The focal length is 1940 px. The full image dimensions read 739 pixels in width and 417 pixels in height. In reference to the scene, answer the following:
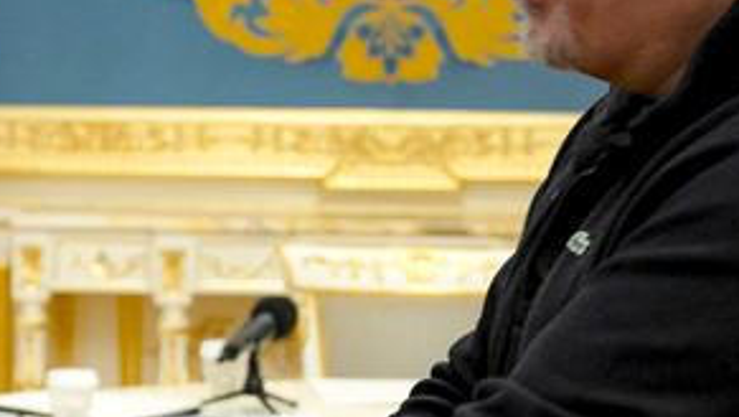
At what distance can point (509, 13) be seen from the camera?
194 inches

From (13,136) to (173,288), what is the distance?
0.57 metres

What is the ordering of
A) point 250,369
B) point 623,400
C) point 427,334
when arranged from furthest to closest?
1. point 427,334
2. point 250,369
3. point 623,400

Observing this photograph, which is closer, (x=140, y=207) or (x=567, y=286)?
(x=567, y=286)

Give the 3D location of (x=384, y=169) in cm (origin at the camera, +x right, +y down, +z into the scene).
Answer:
(4, -10, 489)

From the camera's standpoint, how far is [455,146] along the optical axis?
16.1 ft

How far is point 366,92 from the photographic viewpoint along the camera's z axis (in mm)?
4935

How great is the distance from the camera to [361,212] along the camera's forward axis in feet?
16.0

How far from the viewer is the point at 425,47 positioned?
4944 mm

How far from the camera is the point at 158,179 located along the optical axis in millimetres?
4841

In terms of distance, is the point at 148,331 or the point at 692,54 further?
the point at 148,331

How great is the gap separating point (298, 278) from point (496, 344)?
2247mm

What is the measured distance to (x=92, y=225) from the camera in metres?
4.76

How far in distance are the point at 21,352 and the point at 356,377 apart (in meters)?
1.13

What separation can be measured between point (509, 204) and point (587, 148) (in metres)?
3.28

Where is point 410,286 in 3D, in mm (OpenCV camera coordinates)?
(80, 154, 3875)

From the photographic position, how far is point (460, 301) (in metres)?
3.90

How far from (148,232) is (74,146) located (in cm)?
30

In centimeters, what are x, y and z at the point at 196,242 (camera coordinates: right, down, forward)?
(-42, 8, 476)

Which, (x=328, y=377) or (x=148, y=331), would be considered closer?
(x=328, y=377)

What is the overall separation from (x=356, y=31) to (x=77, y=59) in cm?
71

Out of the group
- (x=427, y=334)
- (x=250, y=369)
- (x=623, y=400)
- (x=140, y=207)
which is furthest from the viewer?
(x=140, y=207)

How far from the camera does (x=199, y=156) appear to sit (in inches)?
191
